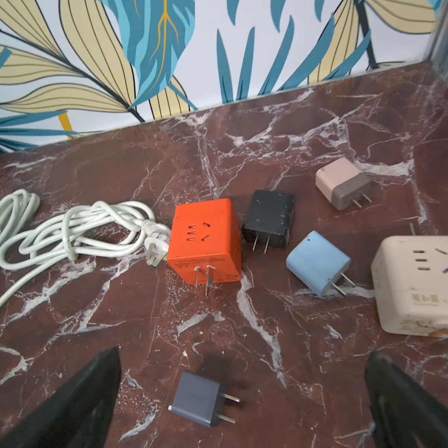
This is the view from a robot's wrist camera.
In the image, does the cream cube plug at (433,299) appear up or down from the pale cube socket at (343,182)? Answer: down
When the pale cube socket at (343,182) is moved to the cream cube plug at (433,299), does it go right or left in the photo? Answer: right
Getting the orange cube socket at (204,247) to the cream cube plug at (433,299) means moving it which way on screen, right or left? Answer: right
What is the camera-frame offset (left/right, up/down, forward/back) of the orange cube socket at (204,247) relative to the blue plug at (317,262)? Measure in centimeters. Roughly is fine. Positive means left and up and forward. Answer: 10, 1, 0
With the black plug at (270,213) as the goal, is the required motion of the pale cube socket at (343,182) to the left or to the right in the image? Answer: left
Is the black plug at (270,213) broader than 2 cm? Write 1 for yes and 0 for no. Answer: 1
